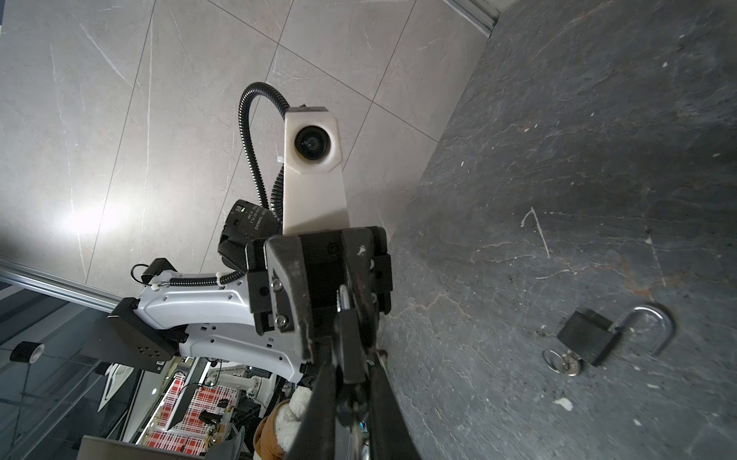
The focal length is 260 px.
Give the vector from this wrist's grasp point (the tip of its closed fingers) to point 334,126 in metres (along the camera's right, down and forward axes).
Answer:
(-0.010, -0.107, 0.056)

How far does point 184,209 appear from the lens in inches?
26.12

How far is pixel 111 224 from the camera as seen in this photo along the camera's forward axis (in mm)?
648

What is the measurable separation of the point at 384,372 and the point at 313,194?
118mm

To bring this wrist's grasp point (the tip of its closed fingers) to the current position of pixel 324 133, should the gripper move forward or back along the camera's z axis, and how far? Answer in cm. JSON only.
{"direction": "forward", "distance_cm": 5.8}

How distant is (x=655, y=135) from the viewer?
0.23 m

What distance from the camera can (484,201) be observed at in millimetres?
398

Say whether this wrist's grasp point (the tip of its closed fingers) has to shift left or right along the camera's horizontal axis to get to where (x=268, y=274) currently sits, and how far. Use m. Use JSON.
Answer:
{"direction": "left", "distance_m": 0.054}

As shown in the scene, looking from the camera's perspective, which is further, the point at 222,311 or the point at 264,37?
the point at 264,37

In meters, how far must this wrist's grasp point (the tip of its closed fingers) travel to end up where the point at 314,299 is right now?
0.08

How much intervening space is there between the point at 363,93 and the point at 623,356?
0.65 m

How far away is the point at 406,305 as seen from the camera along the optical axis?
0.49 meters

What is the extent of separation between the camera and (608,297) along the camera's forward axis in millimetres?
216

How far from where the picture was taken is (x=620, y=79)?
274mm

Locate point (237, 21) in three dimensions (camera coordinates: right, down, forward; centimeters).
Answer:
(-25.7, -44.0, 57.9)

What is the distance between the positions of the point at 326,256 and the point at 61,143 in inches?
31.52

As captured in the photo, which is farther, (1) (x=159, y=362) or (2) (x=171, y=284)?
(1) (x=159, y=362)

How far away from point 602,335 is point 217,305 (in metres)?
0.40

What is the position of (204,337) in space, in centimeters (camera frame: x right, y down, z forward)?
(-22.6, 15.4, 39.3)

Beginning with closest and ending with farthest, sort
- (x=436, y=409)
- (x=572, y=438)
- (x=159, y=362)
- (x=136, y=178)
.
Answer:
(x=572, y=438), (x=436, y=409), (x=159, y=362), (x=136, y=178)

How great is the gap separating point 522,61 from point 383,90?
12.32 inches

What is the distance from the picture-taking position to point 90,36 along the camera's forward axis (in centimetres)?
54.7

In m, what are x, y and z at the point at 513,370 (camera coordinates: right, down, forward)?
(0.167, 0.135, 0.265)

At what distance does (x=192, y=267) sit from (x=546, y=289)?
30.53 inches

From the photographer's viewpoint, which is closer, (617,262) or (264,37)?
(617,262)

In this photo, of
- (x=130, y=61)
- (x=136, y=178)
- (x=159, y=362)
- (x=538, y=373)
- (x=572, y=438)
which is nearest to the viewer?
(x=572, y=438)

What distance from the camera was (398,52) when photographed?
643 millimetres
